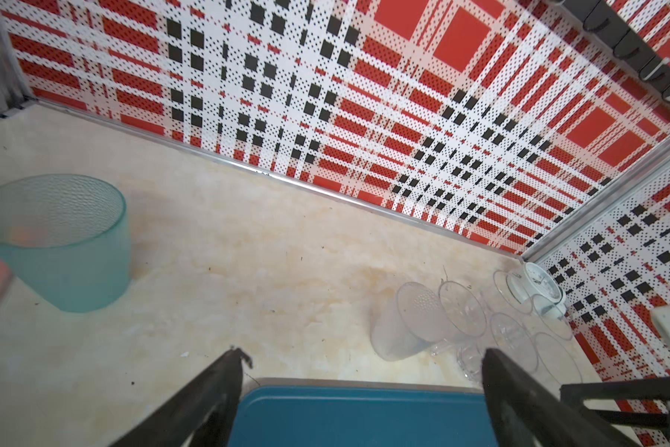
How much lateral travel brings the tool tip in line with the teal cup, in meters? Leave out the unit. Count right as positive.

-0.219

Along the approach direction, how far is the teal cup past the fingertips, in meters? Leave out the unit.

0.100

